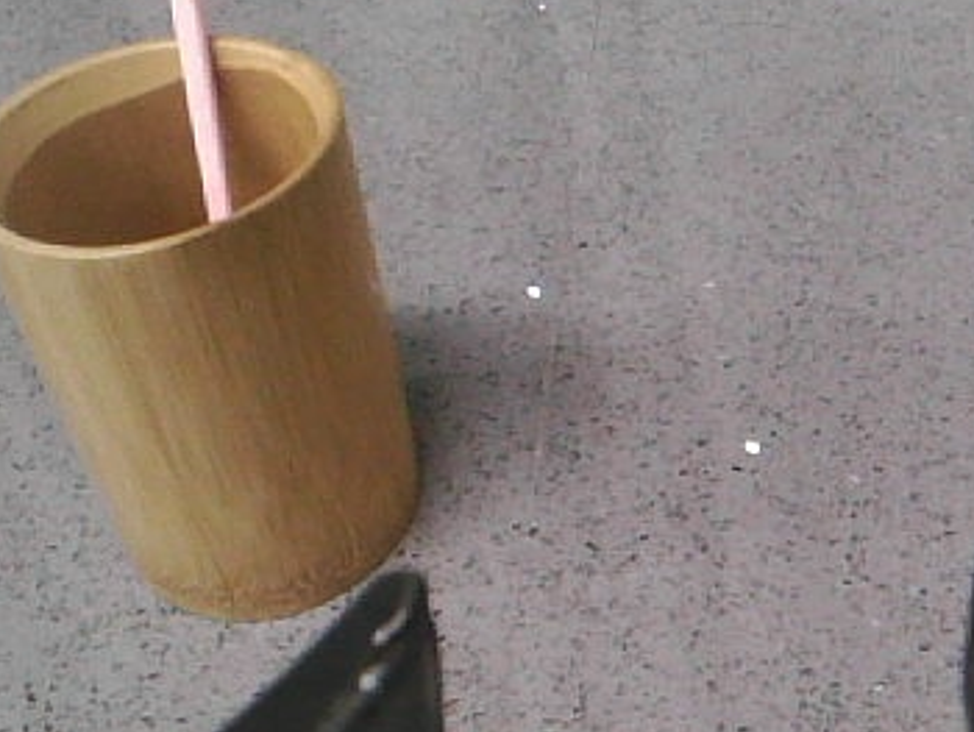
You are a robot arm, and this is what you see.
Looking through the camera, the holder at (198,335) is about 28.6 centimeters away.
